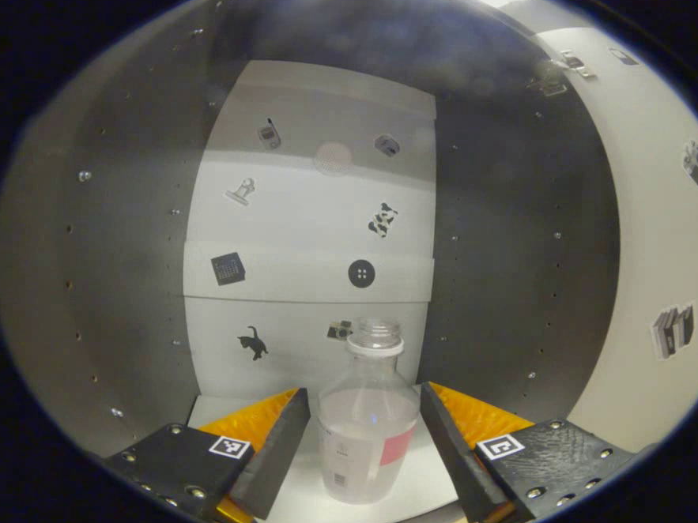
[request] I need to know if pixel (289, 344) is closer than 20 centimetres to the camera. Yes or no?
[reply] no
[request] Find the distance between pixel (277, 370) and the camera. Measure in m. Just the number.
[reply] 0.318
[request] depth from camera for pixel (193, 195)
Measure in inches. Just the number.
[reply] 11.0
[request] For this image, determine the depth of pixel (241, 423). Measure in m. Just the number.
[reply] 0.095
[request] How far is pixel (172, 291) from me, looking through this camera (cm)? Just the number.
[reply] 23.9
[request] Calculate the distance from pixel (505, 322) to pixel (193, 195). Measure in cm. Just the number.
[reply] 42.4
